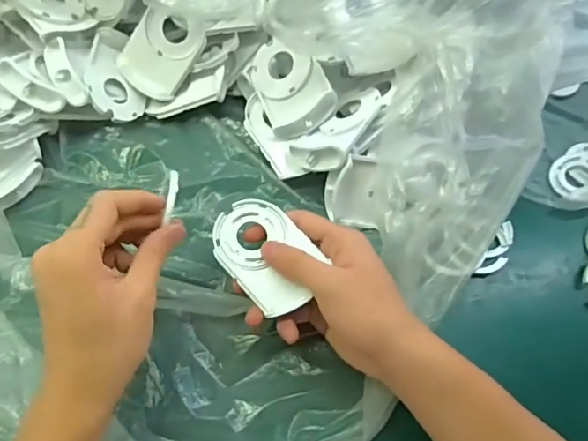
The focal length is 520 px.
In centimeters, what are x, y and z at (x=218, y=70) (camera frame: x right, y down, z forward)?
(-6.8, -13.0, 45.1)

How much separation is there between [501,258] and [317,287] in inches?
7.11

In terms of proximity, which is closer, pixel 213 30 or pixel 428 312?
pixel 428 312

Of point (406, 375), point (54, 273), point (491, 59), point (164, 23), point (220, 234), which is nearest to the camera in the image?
point (54, 273)

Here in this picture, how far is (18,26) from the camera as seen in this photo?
0.430 m

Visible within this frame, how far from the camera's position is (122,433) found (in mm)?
328

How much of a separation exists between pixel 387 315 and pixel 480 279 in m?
0.134

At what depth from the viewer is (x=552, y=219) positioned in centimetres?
45.9

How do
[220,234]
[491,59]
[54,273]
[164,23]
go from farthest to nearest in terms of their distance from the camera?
[164,23], [491,59], [220,234], [54,273]

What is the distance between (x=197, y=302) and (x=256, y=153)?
0.475 ft

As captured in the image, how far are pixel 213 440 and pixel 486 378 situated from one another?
0.580 feet

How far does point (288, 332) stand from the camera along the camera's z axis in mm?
335

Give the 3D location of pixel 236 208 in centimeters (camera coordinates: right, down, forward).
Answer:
(-4.2, -0.8, 36.5)

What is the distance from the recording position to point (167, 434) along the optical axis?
0.335 metres

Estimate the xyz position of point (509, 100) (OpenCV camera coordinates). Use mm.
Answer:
(154, -85, 394)

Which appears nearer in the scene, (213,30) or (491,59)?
(491,59)

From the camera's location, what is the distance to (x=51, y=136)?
1.429ft

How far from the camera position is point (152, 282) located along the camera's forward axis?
0.976ft

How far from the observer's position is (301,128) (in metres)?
0.434

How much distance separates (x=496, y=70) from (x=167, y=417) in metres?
0.343

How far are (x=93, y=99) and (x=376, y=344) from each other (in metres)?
0.293

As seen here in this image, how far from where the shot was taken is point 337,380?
363 mm

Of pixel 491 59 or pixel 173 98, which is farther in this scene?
pixel 173 98
